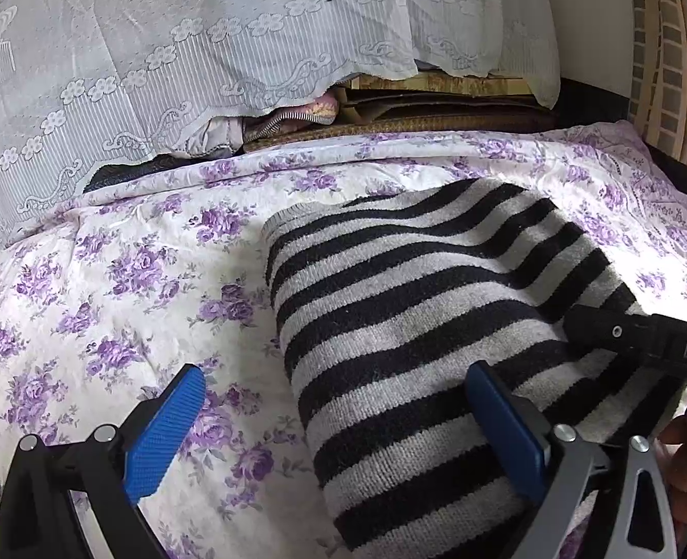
From this vantage point, how far off is the point at 393,63 (cm)? Roughly is fine. Write numbers in words. -> Forty-one centimetres.
From this vantage point, how far off is the point at 267,418 (cm)? Roughly is fine. Write numbers in words. -> Fifteen centimetres.
From this vantage point, how far off is the point at 523,315 (cm)? Roughly is fine. Write numbers in words. -> Thirteen centimetres.
From this vantage point, how far off is the point at 295,237 (cm)? Roughly is fine. Write numbers in words. -> Twenty centimetres.
From this vantage point, how far off is the point at 448,492 (cm)? Roughly is fine. Write numbers in words. -> Eight centimetres.
From this vantage point, how far off is the point at 316,261 (cm)? Roughly is fine. Write numbers in words. -> Eighteen centimetres.
For this image, determine the depth of the point at 245,366. Report lengths in cm. Roughly is fine. Write numbers in words. -> Seventeen centimetres.
